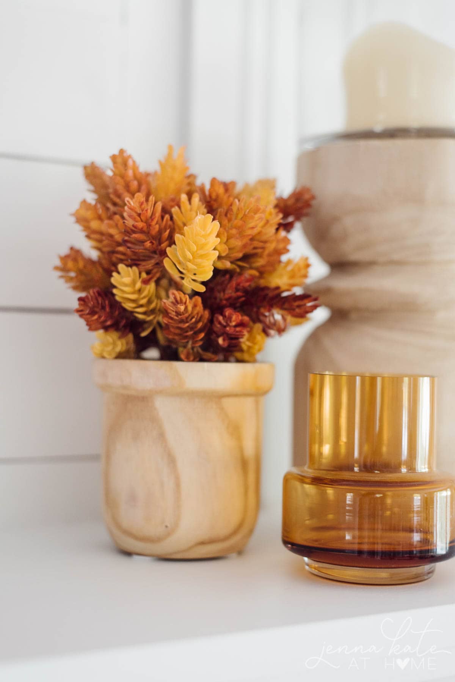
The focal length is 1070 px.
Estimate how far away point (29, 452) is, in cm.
66.6
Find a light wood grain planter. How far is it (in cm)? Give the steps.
Pixel: (181, 455)
Edges: (179, 557), (183, 362)
Apparent span = sqrt((183 - 179)^2 + (557 - 362)^2) = 195 px
Real span: about 10.4 cm
Depth = focal length * real span / apparent span = 1070 * 10.4 / 195 = 57.1 cm
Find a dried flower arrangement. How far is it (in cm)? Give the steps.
Pixel: (185, 264)
Edges: (71, 247), (304, 280)
Apparent span = sqrt((304 - 71)^2 + (280 - 247)^2) = 235 px
Real span: about 12.4 cm
Depth = focal length * real span / apparent span = 1070 * 12.4 / 235 = 56.5 cm
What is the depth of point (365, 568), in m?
0.515
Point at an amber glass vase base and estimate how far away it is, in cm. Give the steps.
Pixel: (370, 573)
Edges: (307, 570), (431, 575)
Apparent span = sqrt((431 - 307)^2 + (575 - 570)^2) = 124 px
Real span: about 6.1 cm
Depth = focal length * real span / apparent span = 1070 * 6.1 / 124 = 52.6 cm
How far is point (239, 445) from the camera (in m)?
0.579
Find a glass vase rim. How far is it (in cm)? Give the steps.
Pixel: (374, 375)
Edges: (308, 374), (436, 376)
Apparent span = sqrt((436 - 308)^2 + (376 - 374)^2) = 128 px
Real span: about 6.6 cm
Depth = focal length * real span / apparent span = 1070 * 6.6 / 128 = 55.2 cm
